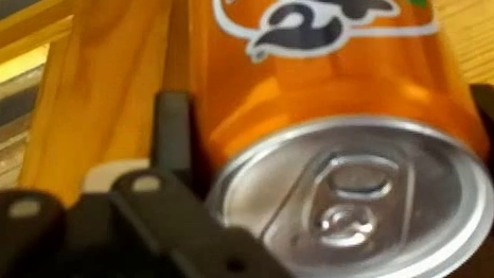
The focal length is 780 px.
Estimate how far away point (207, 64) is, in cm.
16.0
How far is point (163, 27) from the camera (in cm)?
28.3
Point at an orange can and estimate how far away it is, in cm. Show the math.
Position in the image: (330, 15)
Edge pixels: (195, 124), (440, 29)
Span in pixels = sqrt((440 - 195)**2 + (124 - 29)**2) = 263 px
Real span ~ 5.3 cm
Depth = focal length * real span / span in pixels = 780 * 5.3 / 263 = 15.7 cm
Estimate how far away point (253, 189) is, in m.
0.141
